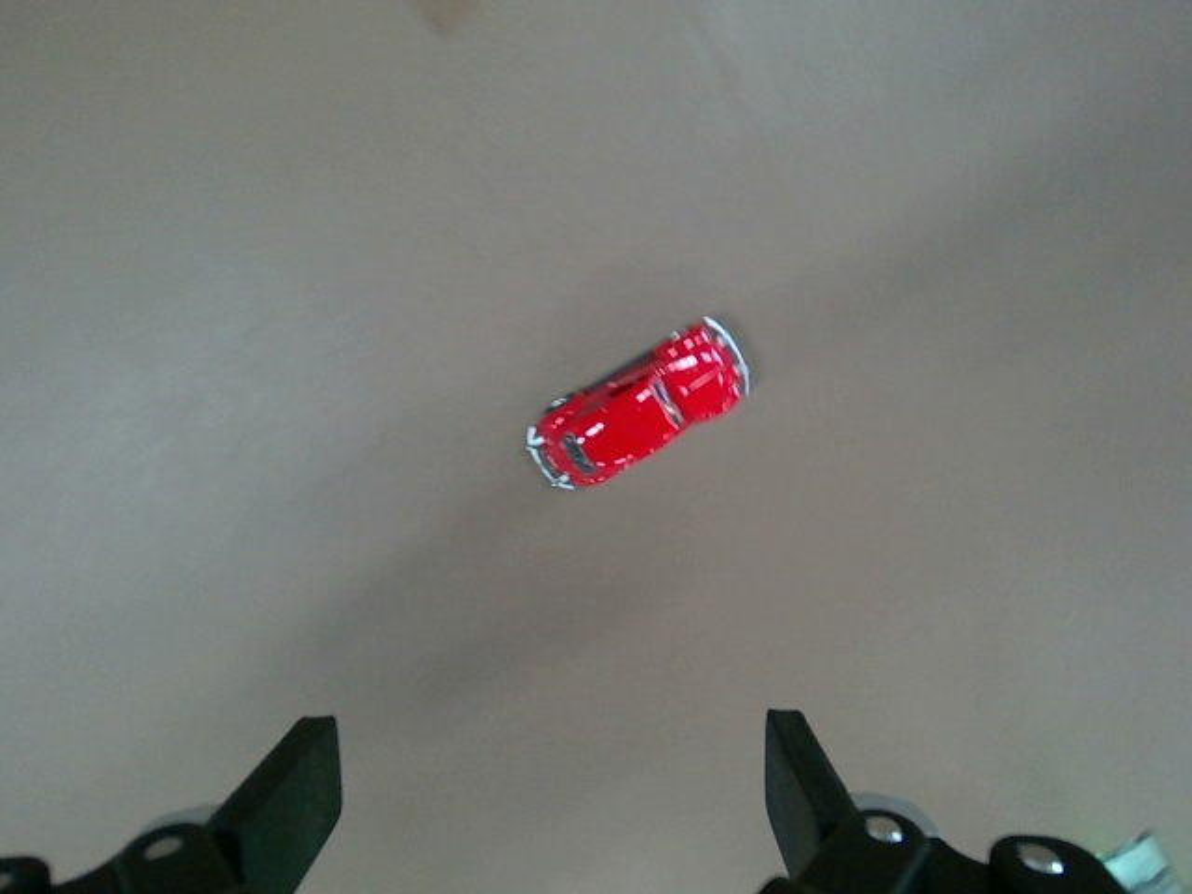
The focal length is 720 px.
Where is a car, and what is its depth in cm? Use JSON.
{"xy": [637, 403], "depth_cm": 34.5}
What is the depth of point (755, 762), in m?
0.455
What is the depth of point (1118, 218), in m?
0.351
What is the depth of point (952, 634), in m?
0.426
